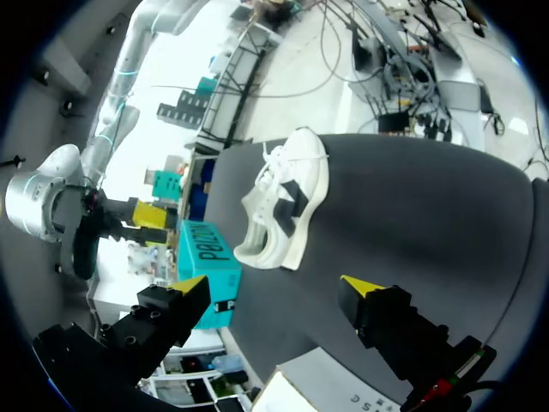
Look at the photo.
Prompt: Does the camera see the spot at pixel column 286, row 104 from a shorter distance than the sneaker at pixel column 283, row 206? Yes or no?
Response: No.

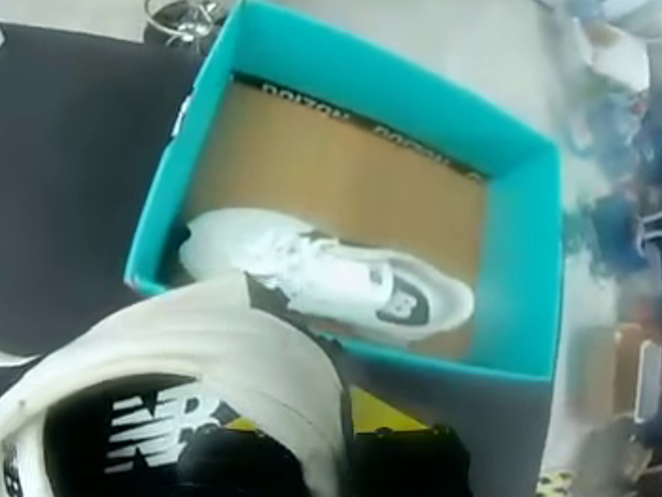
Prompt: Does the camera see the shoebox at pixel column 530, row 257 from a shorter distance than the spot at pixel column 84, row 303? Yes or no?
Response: No.

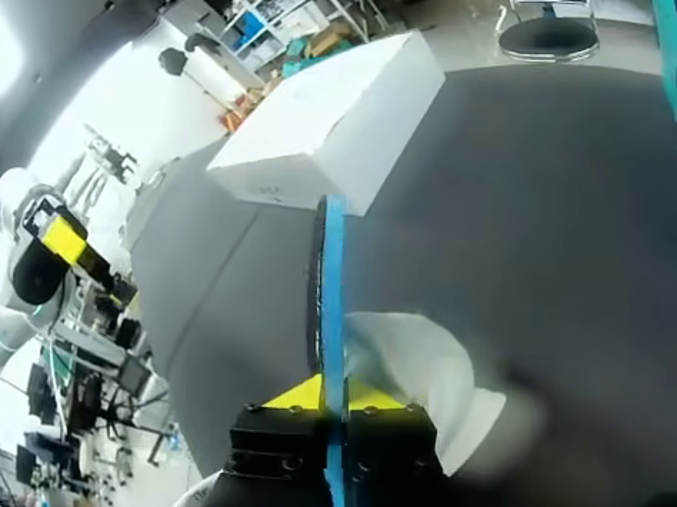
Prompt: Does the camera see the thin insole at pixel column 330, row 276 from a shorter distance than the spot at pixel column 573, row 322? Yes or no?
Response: Yes.

